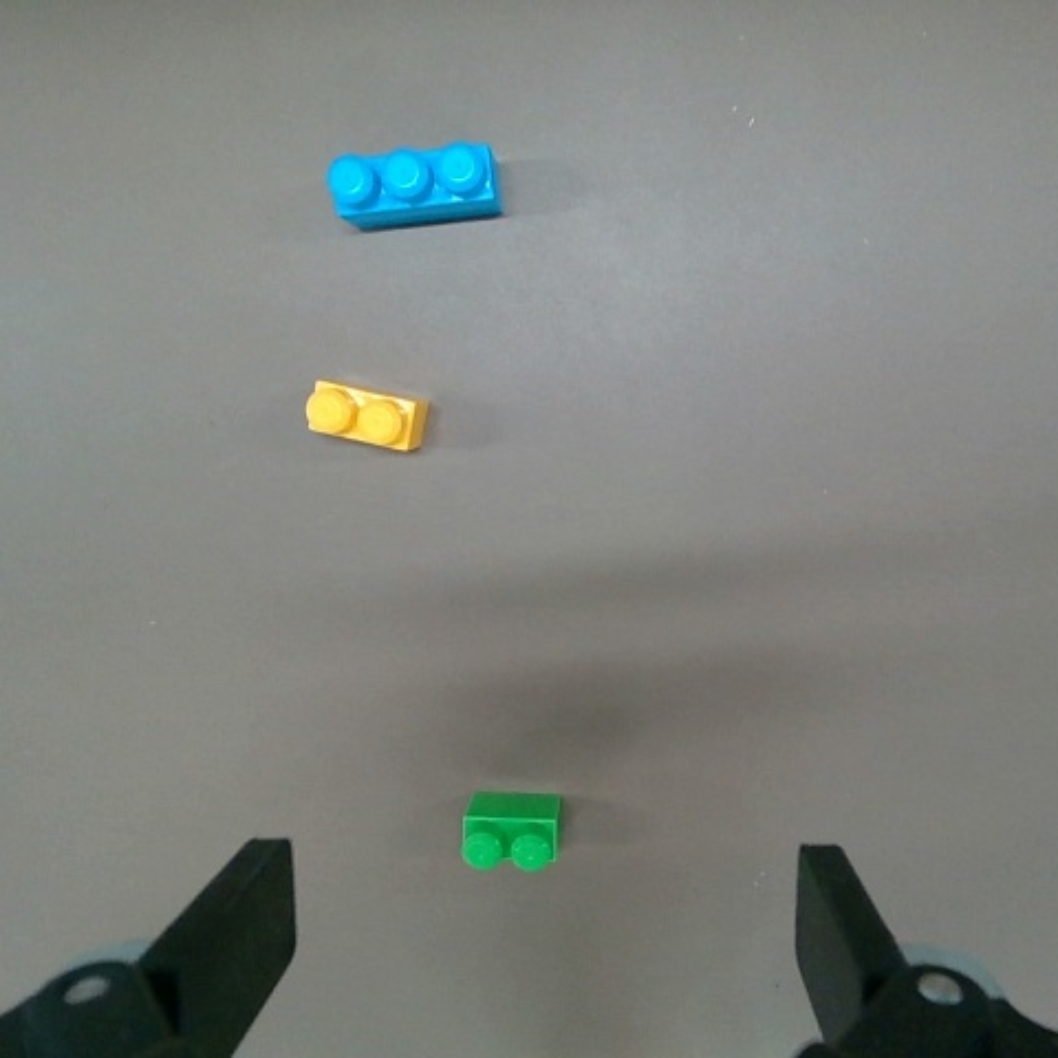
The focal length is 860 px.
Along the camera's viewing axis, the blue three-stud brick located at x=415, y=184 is forty-nine centimetres out.
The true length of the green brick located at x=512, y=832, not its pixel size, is seven centimetres.
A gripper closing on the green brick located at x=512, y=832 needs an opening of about five centimetres.
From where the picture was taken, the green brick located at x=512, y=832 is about fifty-six centimetres away.
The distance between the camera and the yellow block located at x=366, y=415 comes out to fifty-one centimetres.
